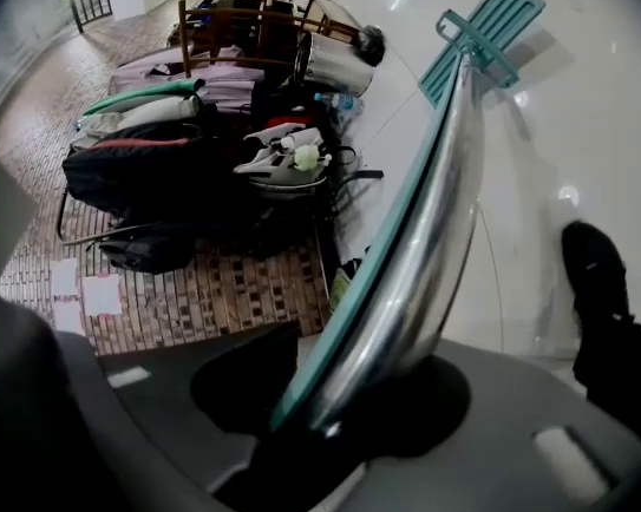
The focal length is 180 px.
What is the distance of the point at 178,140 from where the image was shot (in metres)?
0.392

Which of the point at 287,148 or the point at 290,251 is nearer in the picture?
the point at 287,148

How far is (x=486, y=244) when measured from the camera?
0.313 m

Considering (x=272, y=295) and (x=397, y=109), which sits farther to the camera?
(x=272, y=295)

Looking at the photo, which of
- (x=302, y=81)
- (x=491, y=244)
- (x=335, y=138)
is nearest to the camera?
(x=491, y=244)

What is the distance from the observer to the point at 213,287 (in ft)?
2.586

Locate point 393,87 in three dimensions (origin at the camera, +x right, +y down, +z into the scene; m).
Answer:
(0.247, -0.565, 0.424)

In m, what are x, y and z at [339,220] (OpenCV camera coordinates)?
(0.103, -0.197, 0.957)

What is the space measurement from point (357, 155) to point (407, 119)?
29.8 cm

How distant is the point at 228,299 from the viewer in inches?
31.79

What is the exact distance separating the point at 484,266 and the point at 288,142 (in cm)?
70.4

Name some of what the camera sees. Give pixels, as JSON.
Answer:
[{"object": "pole", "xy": [419, 248]}]

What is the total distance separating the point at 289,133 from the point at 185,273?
781mm

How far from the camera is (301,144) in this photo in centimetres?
57.1

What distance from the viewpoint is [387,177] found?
56.9cm

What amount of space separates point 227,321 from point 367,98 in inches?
46.20

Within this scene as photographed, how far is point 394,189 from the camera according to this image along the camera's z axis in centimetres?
55.0

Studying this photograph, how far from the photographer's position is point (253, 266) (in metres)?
0.865
